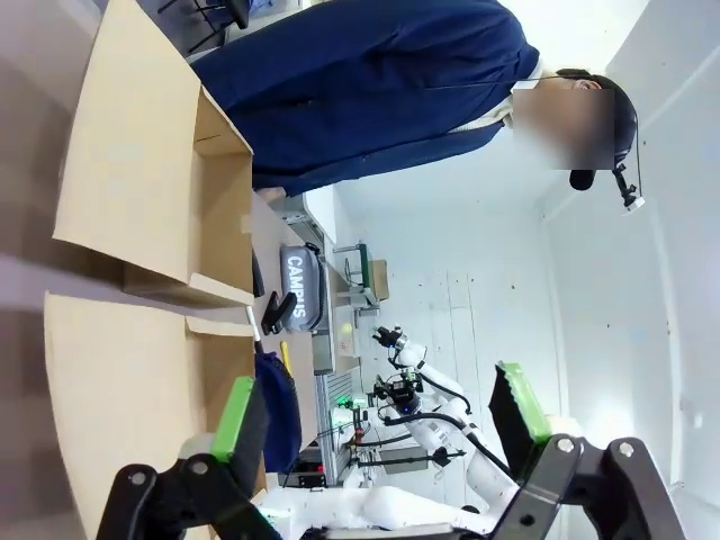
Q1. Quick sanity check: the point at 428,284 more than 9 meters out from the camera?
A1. No.

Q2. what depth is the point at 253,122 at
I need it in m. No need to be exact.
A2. 0.8 meters.

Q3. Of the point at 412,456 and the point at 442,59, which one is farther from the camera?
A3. The point at 412,456.

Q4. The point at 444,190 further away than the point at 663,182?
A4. Yes.

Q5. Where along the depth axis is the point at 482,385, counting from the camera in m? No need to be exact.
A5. 3.4 meters.

